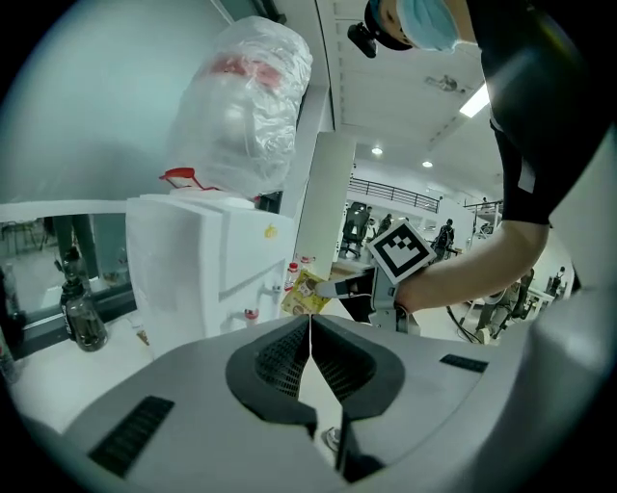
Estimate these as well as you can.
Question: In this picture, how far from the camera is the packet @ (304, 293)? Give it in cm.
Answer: Roughly 27.3 centimetres from the viewpoint.

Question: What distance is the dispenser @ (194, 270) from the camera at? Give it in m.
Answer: Approximately 0.128 metres.

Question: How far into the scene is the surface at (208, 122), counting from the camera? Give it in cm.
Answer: It's 16.0 centimetres away.

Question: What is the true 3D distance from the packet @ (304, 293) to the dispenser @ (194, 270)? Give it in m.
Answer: ~0.194 metres

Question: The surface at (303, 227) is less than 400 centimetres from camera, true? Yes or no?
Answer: yes

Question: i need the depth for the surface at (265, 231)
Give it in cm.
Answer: Roughly 24.6 centimetres.

